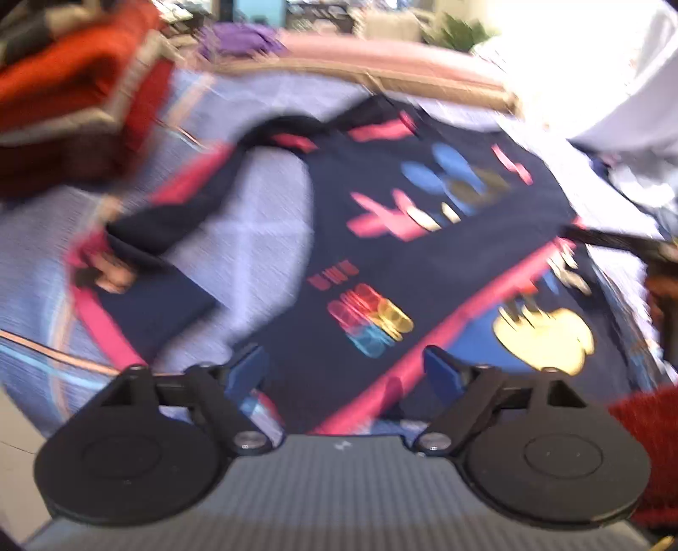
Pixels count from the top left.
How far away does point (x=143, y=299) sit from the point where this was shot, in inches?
Roughly 7.9 in
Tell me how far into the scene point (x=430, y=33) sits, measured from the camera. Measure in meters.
Roughly 1.823 m
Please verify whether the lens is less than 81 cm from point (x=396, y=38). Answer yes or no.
No
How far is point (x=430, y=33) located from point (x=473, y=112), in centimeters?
Roughly 196.4 cm
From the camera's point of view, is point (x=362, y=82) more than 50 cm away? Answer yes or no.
Yes
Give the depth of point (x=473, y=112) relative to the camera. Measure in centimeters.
Roughly 57.2 cm
